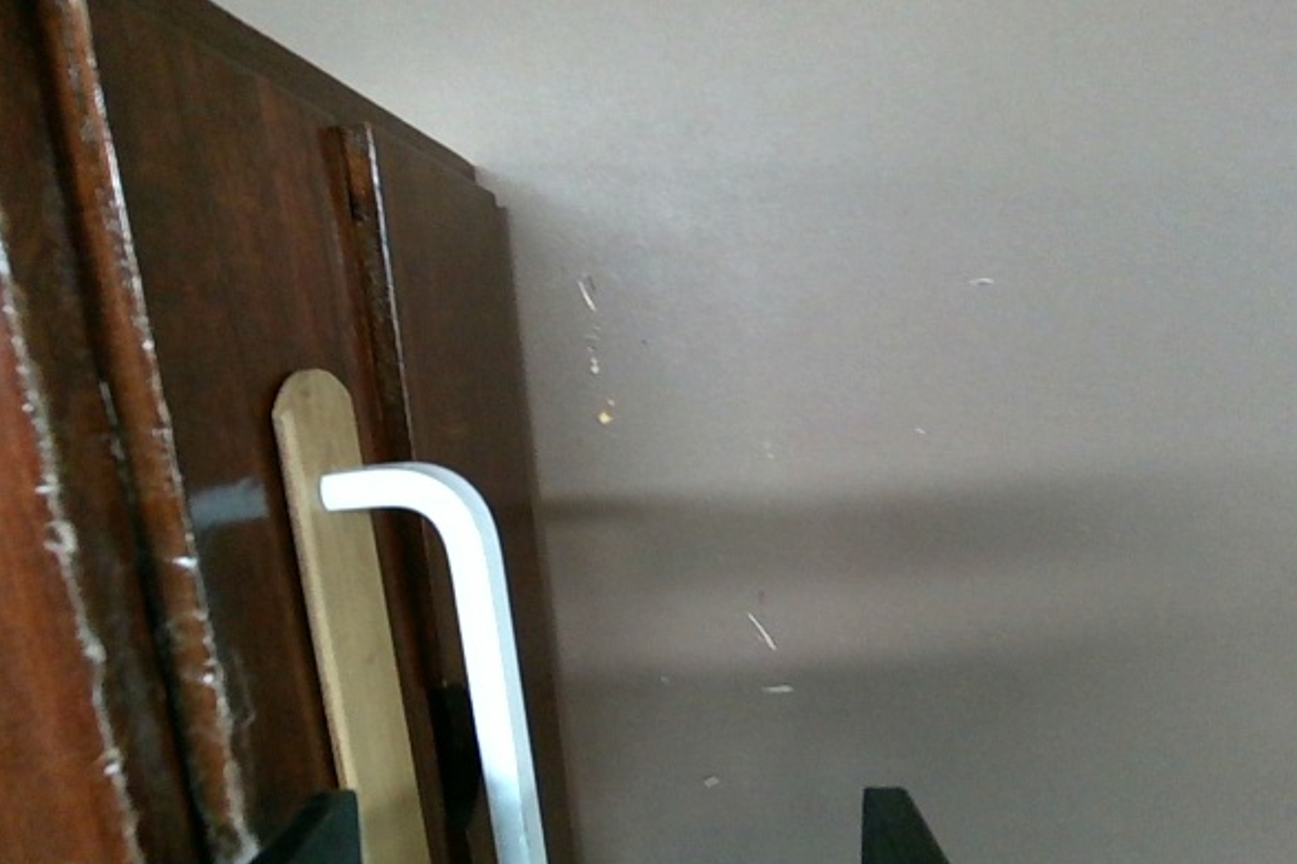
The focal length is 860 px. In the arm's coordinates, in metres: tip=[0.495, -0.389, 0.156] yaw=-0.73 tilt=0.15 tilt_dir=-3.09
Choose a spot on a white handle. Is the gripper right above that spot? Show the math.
White handle: at (425, 489)
Where the gripper would land: (685, 565)
Offset right in the image ~ -0.037 m
Offset up in the image ~ 0.061 m
Image right, in the arm's axes = (cos(yaw), sin(yaw)) = (cos(-0.73), sin(-0.73)) = (0.745, -0.667)
Image up, in the arm's axes = (-sin(yaw), cos(yaw)) = (0.667, 0.745)
Move = offset right * image right + offset up * image up = -0.037 * (0.745, -0.667) + 0.061 * (0.667, 0.745) = (0.013, 0.070) m
New position = tip + move = (0.495, -0.389) + (0.013, 0.070) = (0.508, -0.319) m
Distance to move = sqrt(0.013**2 + 0.070**2) = 0.071 m
Lined up (within 0.02 m)? 0.071 >= 0.02, so no
